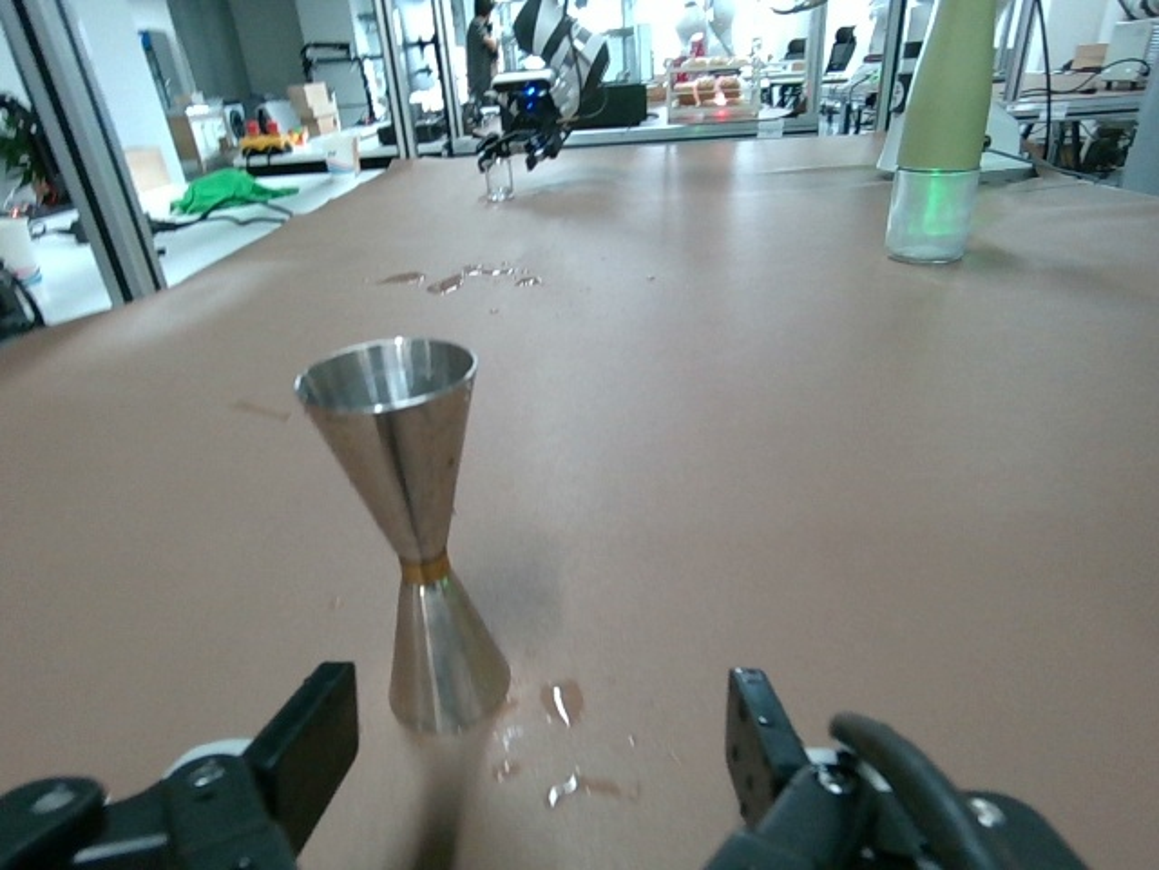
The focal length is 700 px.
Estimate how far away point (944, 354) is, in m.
0.471
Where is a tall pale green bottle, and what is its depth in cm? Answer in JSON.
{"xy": [944, 135], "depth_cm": 61.6}
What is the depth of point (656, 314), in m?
0.579
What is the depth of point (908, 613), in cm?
25.8
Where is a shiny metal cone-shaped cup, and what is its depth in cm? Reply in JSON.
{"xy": [384, 444], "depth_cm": 17.4}
